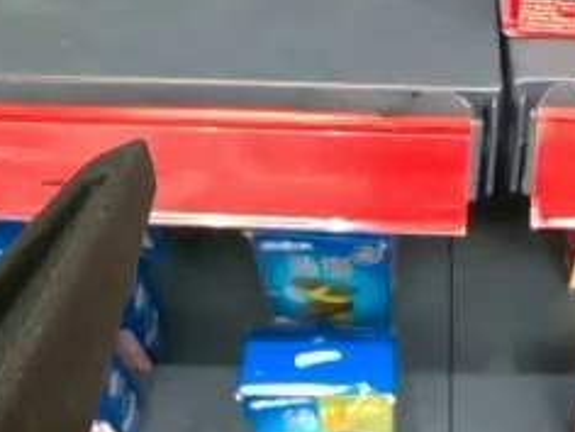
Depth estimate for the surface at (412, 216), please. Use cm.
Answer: 26.7 cm
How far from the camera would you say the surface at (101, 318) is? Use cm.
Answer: 10.5 cm
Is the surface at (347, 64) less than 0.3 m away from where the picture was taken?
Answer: Yes
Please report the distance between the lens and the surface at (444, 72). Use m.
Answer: 0.249 m
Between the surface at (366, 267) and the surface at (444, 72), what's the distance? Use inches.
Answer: 13.9 in
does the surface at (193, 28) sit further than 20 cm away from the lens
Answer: Yes
